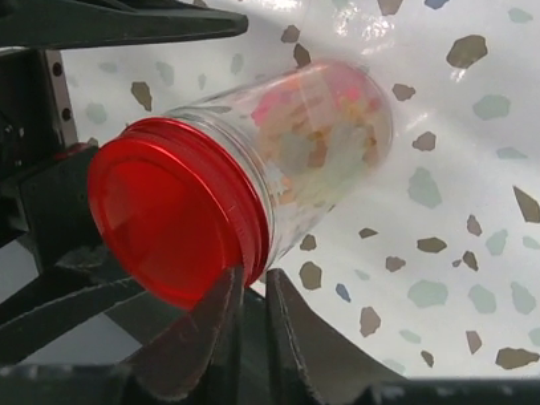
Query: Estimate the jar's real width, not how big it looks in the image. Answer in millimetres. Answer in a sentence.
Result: In reality, the jar is 58 millimeters wide.
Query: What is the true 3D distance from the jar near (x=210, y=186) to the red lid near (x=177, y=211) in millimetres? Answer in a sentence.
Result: Between the jar near (x=210, y=186) and the red lid near (x=177, y=211), the distance is 15 millimeters.
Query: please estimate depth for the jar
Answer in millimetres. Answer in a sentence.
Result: Looking through the camera, the jar is about 141 millimeters away.
